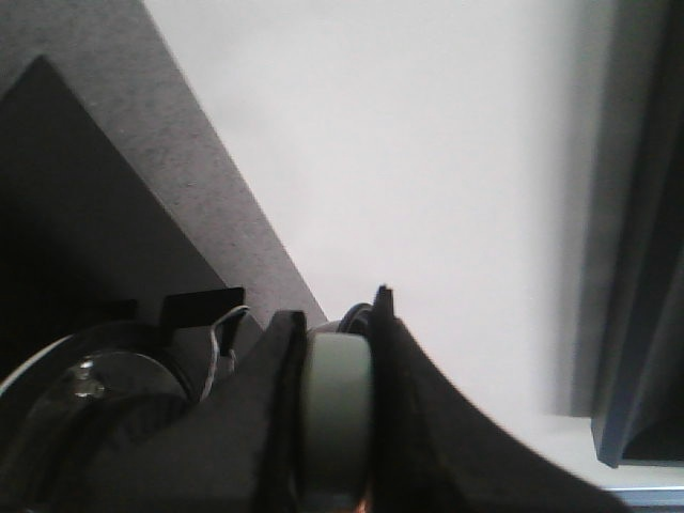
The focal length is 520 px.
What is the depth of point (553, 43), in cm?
32.5
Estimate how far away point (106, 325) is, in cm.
25.4
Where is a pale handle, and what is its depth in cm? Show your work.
Location: (337, 417)
Edge pixels: (300, 421), (372, 422)
Span in the image = √((372 − 300)² + (422 − 421)²) = 72 px
True span ≈ 1.3 cm
Distance from the camera = focal length × true span ÷ span in the image = 520 × 1.3 ÷ 72 = 9.4 cm
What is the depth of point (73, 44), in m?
0.277
